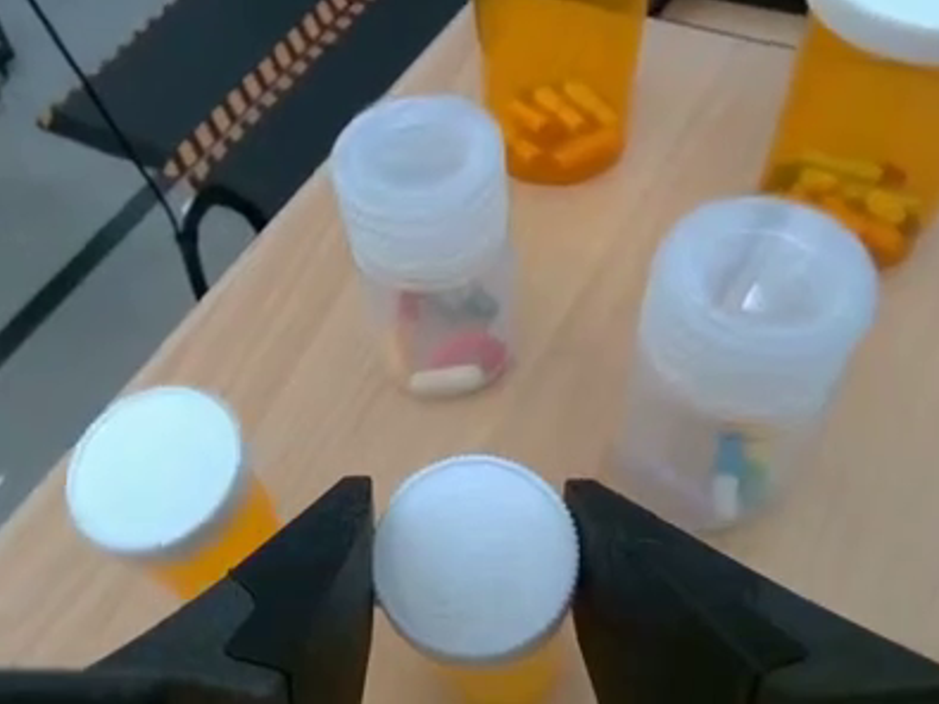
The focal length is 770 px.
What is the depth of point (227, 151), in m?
1.74
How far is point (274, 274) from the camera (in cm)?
20.6
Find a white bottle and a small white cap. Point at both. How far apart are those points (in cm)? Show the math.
White bottle: at (761, 277), depth: about 11.3 cm
Small white cap: at (160, 460), depth: about 10.9 cm
Gap in the image plane: about 9.1 cm
Depth gap = 11.3 - 10.9 = 0.4 cm
Distance = sqrt(gap in the image plane^2 + depth gap^2) = sqrt(9.1^2 + 0.4^2) = 9.1 cm
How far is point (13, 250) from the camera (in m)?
1.68
